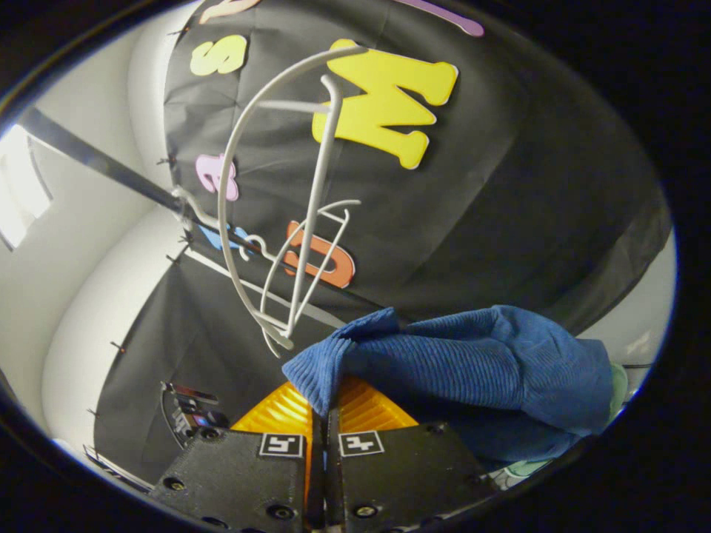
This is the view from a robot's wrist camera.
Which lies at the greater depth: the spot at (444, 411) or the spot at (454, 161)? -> The spot at (454, 161)
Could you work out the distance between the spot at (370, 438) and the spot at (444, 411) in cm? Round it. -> 10 centimetres
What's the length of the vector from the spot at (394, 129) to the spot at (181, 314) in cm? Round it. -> 132 centimetres
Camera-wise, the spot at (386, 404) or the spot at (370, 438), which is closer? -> The spot at (370, 438)
